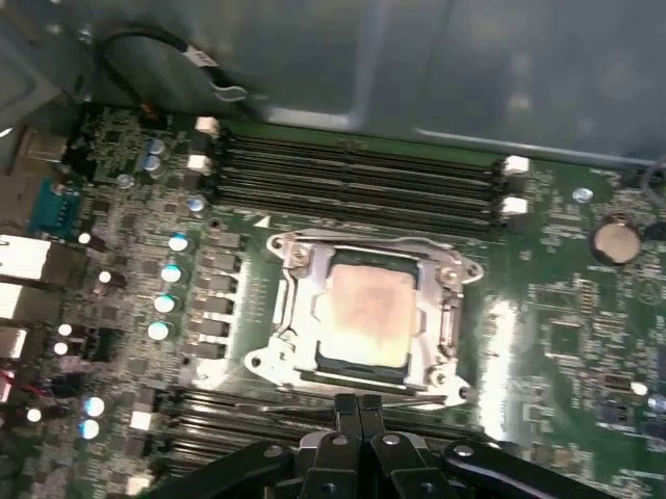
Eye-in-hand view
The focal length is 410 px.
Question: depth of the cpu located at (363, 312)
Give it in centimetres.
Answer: 18.5 centimetres

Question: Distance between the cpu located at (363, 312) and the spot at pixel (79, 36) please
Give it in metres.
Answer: 0.164 metres

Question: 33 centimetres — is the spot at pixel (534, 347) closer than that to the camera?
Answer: Yes

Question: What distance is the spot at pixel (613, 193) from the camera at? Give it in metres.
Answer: 0.205 metres

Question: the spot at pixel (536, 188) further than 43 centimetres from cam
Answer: No

